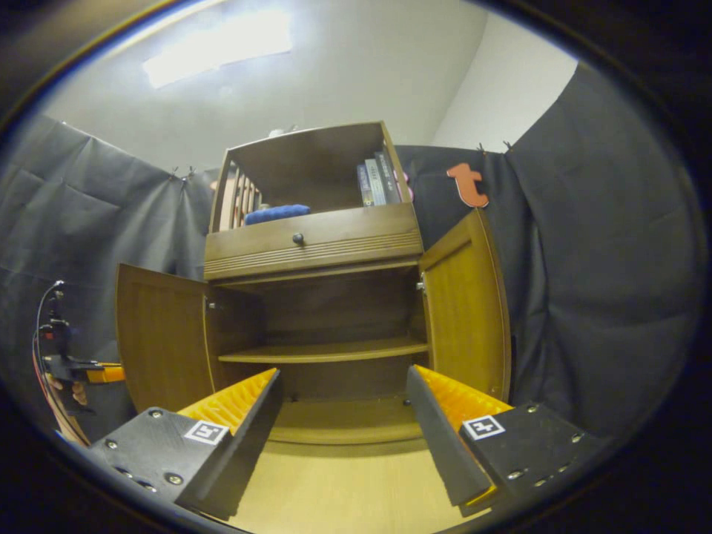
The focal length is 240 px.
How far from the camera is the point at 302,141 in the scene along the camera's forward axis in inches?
31.01

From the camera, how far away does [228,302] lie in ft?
2.13

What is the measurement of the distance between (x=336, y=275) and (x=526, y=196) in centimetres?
112.5

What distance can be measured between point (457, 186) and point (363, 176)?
565 mm

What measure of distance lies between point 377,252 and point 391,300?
1.345 ft

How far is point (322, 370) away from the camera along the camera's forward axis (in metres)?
0.83

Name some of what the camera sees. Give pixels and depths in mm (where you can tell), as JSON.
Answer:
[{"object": "shelf", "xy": [322, 350]}, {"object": "shoe cabinet", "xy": [318, 297], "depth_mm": 905}]

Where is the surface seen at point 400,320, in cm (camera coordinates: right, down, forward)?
(17.3, 22.8, 87.4)

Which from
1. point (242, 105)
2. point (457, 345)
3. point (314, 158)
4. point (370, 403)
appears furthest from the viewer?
point (242, 105)

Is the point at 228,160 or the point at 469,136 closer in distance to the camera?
the point at 228,160

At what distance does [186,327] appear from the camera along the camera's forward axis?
17.53 inches

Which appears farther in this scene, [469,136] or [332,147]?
[469,136]

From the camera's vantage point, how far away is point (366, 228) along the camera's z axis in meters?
0.56

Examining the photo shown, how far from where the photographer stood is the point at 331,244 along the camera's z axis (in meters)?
0.55

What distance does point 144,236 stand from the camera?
667 mm

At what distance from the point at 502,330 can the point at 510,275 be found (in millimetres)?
843

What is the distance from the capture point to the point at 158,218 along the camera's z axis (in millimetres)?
770

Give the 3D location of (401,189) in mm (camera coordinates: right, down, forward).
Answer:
(130, -245, 624)
